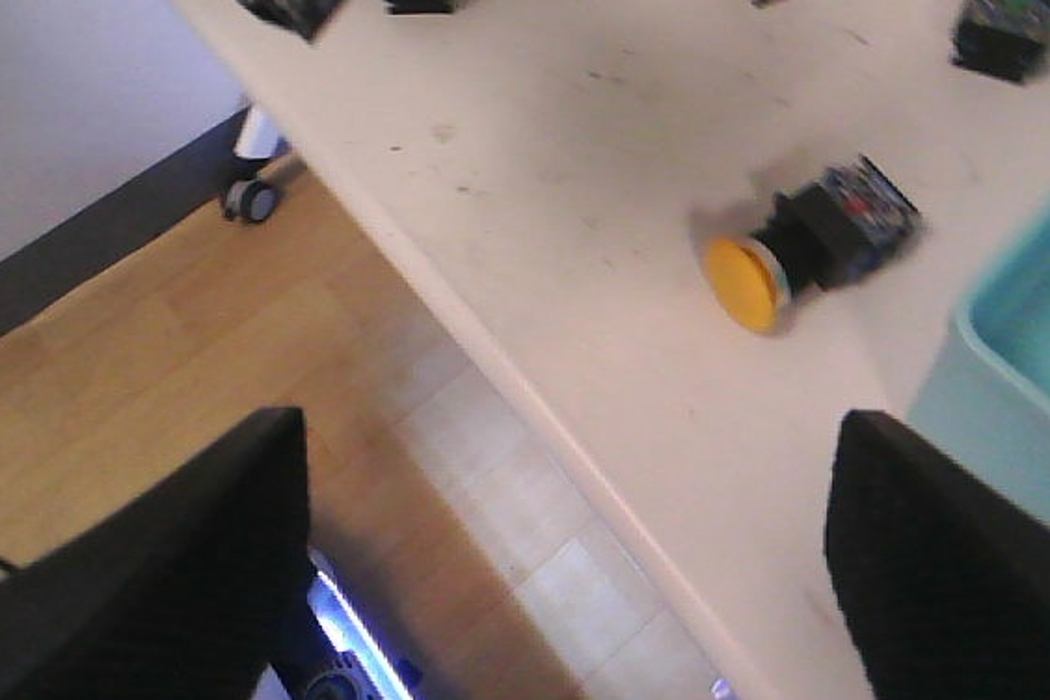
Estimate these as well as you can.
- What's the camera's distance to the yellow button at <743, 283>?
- 347 mm
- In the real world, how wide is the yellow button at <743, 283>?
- 40 mm
